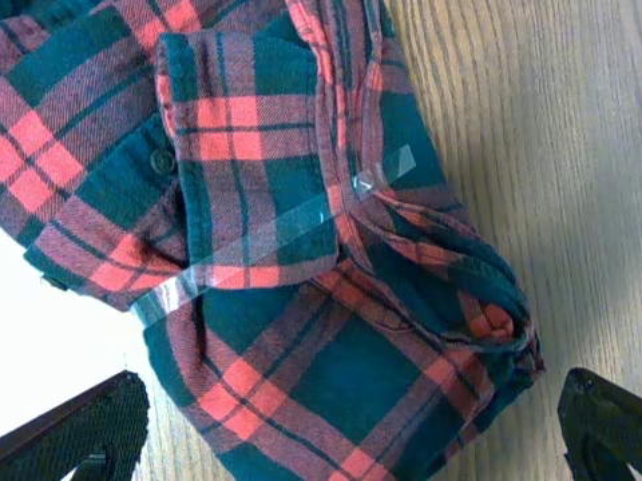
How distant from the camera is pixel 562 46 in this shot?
0.945 feet

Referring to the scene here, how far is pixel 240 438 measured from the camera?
0.191 meters

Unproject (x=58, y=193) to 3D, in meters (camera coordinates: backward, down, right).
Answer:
(-0.173, -0.018, -0.102)

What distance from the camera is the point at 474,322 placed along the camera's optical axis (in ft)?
0.749

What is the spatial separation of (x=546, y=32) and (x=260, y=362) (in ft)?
0.923

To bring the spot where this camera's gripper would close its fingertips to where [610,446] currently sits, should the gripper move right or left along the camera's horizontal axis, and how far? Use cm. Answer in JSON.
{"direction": "right", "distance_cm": 4.5}

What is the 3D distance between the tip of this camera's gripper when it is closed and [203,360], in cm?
10.9

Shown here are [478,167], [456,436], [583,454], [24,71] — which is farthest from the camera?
[478,167]

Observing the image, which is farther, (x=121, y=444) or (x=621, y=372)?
(x=621, y=372)

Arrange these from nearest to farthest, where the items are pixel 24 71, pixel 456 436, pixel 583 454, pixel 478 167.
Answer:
pixel 583 454
pixel 24 71
pixel 456 436
pixel 478 167

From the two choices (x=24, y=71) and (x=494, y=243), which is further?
(x=494, y=243)

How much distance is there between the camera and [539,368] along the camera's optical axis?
258 millimetres

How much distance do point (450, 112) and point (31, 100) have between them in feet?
0.711

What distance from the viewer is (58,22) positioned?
0.684 feet

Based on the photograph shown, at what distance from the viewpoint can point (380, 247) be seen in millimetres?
212

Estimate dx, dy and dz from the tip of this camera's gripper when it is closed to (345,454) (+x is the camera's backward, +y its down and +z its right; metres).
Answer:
(-0.111, 0.069, 0.008)

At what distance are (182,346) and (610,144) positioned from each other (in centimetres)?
30.7

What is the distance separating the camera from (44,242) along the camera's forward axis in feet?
0.571

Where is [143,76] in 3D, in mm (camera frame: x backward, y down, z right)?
(-183, -68, -73)

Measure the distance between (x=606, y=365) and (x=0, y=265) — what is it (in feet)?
1.212

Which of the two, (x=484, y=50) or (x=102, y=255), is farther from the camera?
(x=484, y=50)

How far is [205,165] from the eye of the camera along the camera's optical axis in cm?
18.8

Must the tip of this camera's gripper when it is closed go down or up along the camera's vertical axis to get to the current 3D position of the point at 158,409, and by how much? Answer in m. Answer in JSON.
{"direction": "down", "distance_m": 0.054}

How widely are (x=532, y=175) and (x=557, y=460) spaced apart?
0.192 meters

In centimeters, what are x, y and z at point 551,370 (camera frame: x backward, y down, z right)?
(-28.1, 8.7, 15.4)

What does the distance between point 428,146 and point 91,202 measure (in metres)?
0.163

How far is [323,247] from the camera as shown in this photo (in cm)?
20.5
